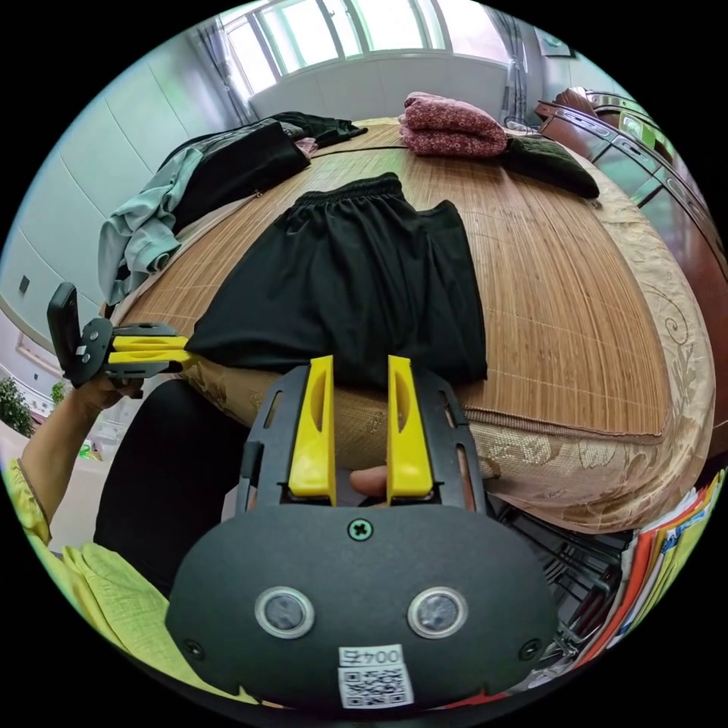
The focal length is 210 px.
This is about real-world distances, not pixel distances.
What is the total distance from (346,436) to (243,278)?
29.2 centimetres

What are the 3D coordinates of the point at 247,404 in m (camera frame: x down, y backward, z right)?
(0.045, -0.240, -0.150)

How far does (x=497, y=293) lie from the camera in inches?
8.53

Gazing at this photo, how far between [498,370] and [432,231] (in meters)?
0.198

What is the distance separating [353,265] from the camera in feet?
0.778

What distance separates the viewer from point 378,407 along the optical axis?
194mm

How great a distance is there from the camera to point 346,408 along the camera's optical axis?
0.202 metres

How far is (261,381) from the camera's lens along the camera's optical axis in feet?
0.754

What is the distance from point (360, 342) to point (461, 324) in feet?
0.337

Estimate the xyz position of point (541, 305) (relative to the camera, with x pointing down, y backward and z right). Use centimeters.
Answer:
(-8.0, -20.2, 22.0)

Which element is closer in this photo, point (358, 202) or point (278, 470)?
point (278, 470)

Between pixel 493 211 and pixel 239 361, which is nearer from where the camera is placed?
pixel 239 361

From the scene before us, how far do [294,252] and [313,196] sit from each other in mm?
138

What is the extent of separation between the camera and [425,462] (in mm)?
67

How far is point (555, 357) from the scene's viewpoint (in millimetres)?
176

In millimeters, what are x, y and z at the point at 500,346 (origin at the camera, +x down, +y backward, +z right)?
(-23, -193, 140)

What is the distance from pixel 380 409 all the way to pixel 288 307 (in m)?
0.165

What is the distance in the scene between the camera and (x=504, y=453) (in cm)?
15.9

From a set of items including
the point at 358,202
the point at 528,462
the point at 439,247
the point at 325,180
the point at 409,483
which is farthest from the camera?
the point at 325,180

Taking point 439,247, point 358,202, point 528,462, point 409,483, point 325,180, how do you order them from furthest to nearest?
1. point 325,180
2. point 358,202
3. point 439,247
4. point 528,462
5. point 409,483

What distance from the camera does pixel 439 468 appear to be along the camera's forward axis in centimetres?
6.5

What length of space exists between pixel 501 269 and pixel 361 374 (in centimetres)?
23.4
